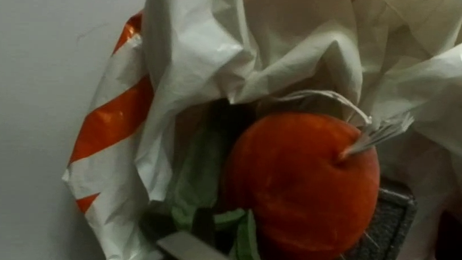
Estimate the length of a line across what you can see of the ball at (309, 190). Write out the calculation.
Actual span ≈ 7.4 cm
Edges: (255, 122), (353, 246)
Span in the image = √((353 − 255)² + (246 − 122)²) = 158 px
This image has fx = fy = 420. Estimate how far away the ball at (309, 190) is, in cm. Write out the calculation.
Distance = focal length × actual span / span in the image = 420 × 7.4 / 158 = 19.7 cm
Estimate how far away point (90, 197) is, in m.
0.236
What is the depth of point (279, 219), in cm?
18.8
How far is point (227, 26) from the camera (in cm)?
15.3
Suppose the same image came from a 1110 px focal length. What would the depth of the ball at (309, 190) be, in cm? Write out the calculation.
Distance = focal length × actual span / span in the image = 1110 × 7.4 / 158 = 52.0 cm
